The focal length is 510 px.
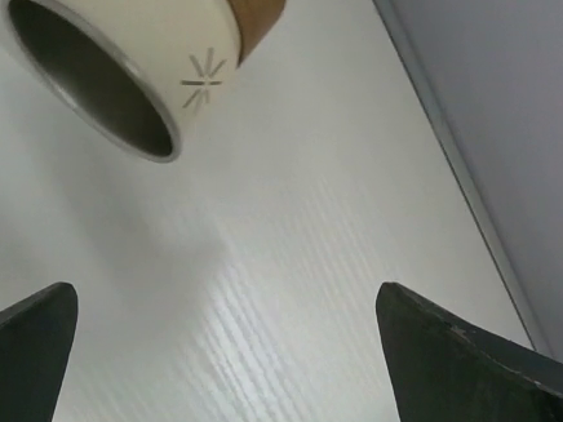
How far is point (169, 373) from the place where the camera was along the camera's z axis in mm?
218

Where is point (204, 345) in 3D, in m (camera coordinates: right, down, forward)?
(-0.035, 0.061, 0.225)

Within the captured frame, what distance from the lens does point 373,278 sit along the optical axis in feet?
0.859

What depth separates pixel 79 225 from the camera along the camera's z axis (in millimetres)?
205

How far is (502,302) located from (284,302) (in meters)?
0.135

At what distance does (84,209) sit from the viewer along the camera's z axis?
0.676 ft

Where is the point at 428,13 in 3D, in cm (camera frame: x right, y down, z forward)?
(8.4, -11.4, 30.2)

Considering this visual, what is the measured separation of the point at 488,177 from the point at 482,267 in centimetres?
6.6

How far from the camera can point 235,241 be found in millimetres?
232

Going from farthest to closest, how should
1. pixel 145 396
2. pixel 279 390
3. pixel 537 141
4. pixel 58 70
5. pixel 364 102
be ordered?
pixel 537 141 > pixel 364 102 > pixel 279 390 > pixel 145 396 > pixel 58 70

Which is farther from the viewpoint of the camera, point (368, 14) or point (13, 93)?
point (368, 14)

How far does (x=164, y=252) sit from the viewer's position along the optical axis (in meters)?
0.219

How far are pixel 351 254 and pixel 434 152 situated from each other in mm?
74

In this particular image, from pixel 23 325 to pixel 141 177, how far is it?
117 mm

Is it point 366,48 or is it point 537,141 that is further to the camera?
point 537,141

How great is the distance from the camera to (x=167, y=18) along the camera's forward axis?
149 millimetres

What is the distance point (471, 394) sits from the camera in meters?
0.094

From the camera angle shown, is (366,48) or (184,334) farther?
(366,48)

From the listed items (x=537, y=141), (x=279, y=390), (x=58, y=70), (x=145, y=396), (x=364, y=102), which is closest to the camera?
(x=58, y=70)

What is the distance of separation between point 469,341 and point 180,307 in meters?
0.147

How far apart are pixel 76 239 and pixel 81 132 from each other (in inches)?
1.77

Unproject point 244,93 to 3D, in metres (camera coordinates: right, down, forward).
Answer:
(-0.017, -0.055, 0.237)

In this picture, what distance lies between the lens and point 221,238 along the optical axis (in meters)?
0.230
